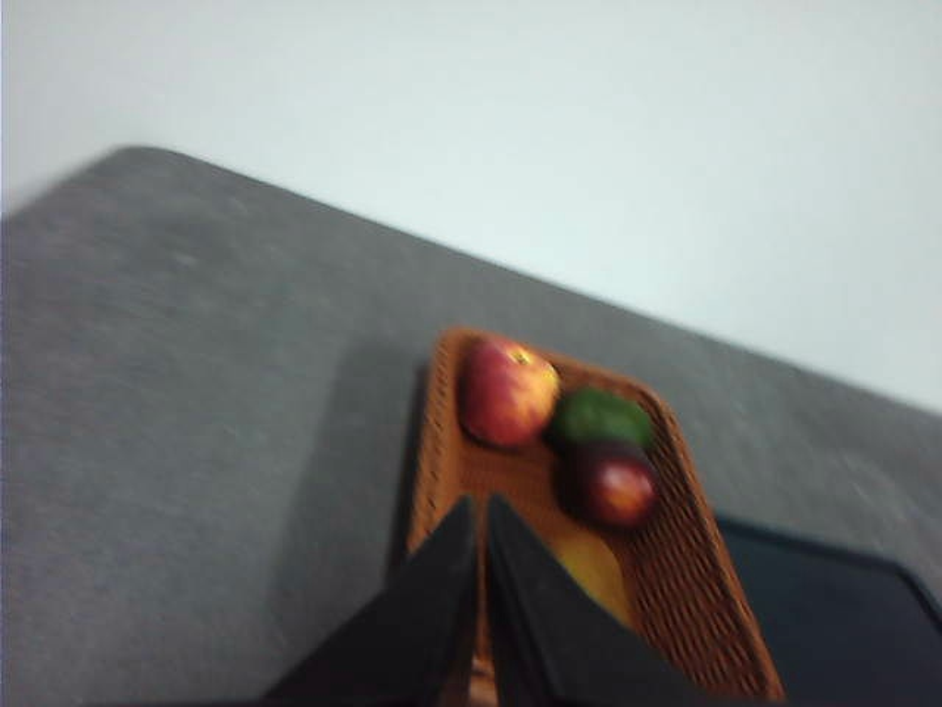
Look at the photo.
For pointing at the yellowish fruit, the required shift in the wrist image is down.
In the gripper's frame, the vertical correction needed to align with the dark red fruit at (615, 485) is 0.16 m down.
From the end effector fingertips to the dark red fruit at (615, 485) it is 0.32 m.
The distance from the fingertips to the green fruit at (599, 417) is 0.37 m.
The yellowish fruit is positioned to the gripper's right.
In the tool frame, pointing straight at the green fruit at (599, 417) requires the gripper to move down.
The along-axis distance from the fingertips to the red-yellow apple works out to 0.31 m.
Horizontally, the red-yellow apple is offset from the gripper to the right.
